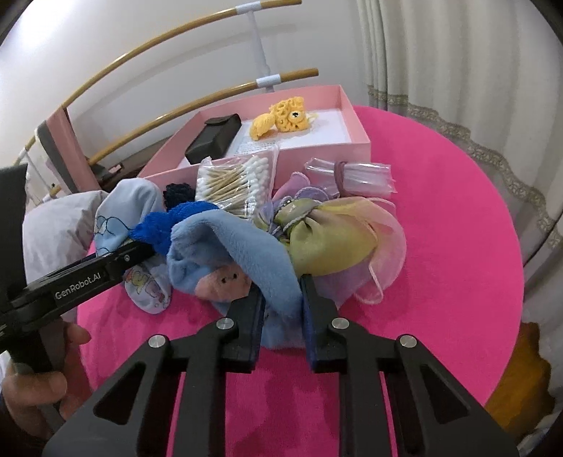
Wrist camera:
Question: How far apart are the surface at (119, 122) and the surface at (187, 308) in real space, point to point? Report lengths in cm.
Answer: 177 cm.

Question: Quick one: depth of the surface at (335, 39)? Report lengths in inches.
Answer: 46 in.

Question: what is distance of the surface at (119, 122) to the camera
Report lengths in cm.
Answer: 121 cm.

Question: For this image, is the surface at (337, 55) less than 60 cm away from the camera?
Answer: No.

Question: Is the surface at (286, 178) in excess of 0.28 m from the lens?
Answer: No.

